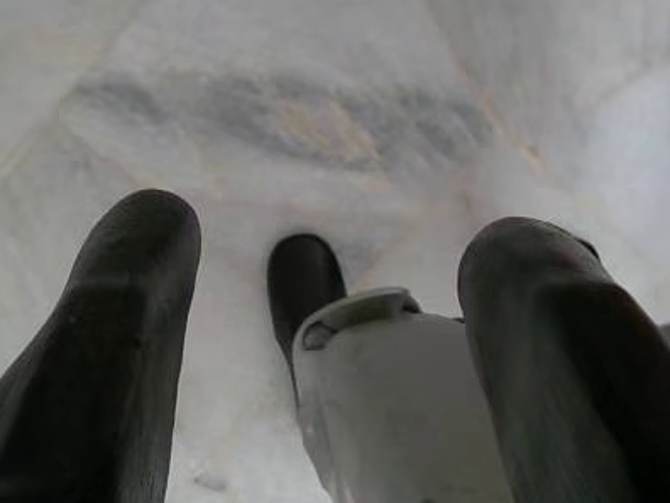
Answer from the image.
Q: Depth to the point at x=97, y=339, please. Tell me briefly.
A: Roughly 6.5 centimetres from the viewpoint.
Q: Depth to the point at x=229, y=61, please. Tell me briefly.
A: Roughly 62.5 centimetres from the viewpoint.
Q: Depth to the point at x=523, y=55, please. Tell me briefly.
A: Roughly 65.0 centimetres from the viewpoint.
